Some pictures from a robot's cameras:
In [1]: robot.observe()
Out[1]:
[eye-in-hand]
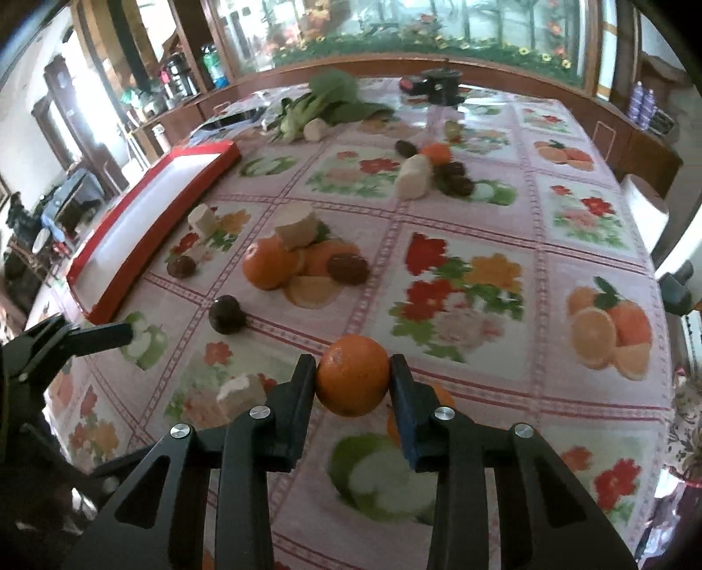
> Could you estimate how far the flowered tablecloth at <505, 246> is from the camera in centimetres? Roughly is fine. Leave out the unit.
18
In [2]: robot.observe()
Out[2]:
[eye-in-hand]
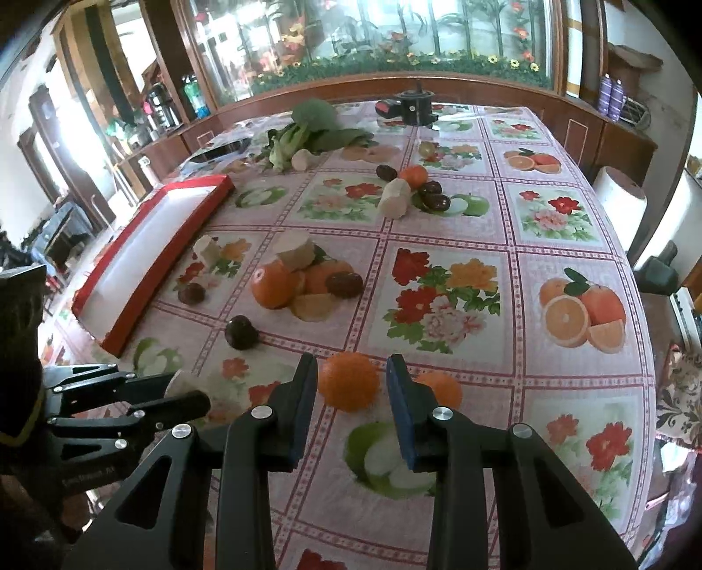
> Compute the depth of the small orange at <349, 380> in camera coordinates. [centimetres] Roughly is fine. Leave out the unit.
15
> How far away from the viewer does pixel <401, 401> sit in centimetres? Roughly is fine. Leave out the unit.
9
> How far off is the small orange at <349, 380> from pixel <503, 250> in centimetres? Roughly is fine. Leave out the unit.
17
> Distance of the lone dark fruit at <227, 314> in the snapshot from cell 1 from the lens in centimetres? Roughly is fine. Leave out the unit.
17
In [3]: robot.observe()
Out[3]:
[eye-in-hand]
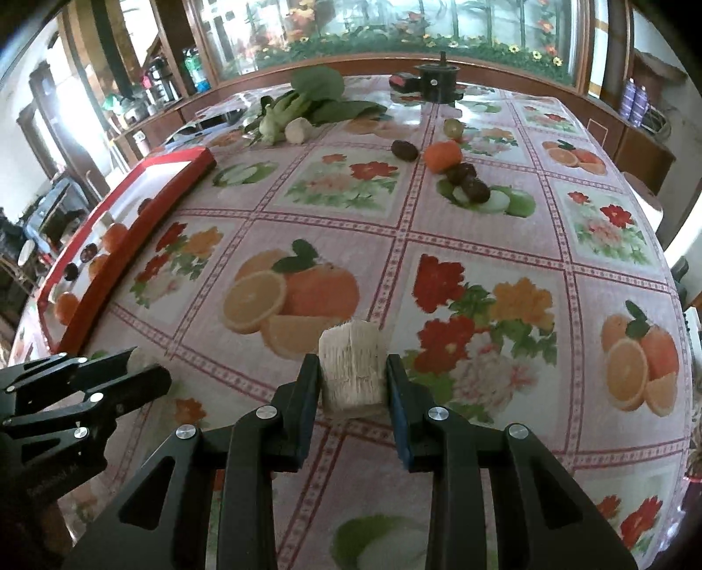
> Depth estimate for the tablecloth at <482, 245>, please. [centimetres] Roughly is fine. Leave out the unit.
16
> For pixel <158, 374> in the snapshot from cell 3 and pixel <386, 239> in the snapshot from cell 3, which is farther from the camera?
pixel <386, 239> in the snapshot from cell 3
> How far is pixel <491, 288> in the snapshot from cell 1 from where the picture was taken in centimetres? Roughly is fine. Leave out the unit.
16
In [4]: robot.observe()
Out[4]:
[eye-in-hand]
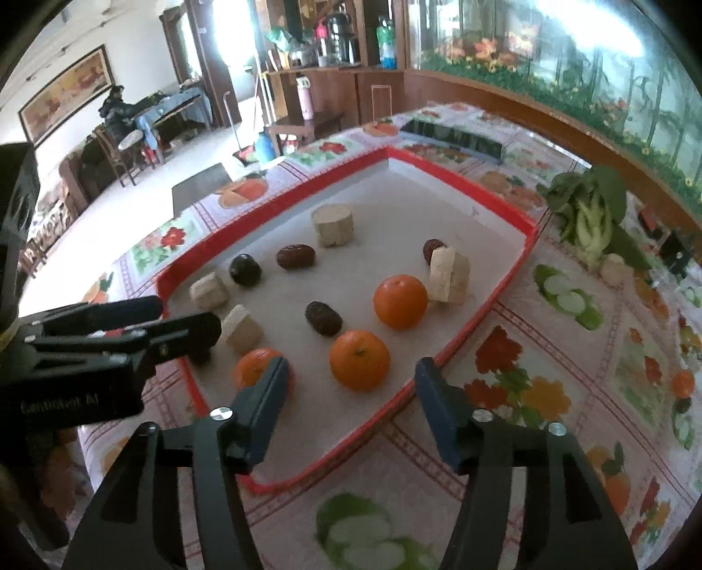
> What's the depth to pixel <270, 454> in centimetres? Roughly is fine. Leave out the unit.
14
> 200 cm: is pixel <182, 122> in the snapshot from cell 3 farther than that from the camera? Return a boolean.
false
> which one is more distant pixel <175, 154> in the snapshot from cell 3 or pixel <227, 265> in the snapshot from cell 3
pixel <175, 154> in the snapshot from cell 3
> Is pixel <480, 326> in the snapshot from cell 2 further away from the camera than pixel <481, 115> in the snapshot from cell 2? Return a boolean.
false
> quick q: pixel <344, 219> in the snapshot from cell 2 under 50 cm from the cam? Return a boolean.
true
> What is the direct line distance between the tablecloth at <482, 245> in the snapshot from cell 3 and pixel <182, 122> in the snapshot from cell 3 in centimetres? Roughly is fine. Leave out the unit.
161
